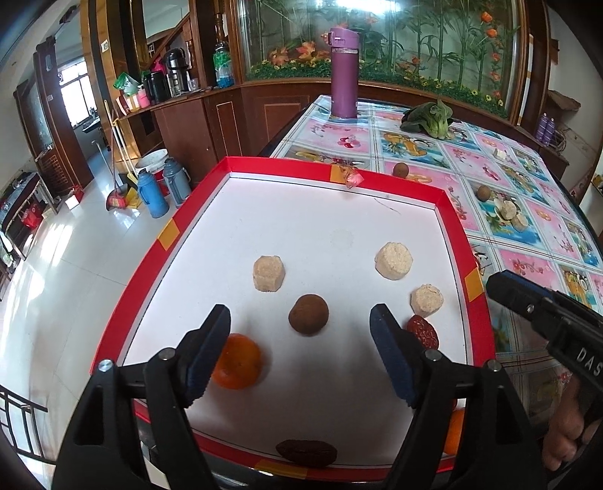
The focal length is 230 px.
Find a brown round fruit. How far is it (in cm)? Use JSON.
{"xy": [308, 315], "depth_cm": 13.5}
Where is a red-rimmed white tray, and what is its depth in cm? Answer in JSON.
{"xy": [241, 163], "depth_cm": 25.3}
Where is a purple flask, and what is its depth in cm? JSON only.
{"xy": [343, 71], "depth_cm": 38.6}
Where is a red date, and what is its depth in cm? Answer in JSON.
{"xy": [422, 330], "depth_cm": 13.0}
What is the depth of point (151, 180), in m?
1.257
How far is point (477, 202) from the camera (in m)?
0.254
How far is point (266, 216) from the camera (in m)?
0.220
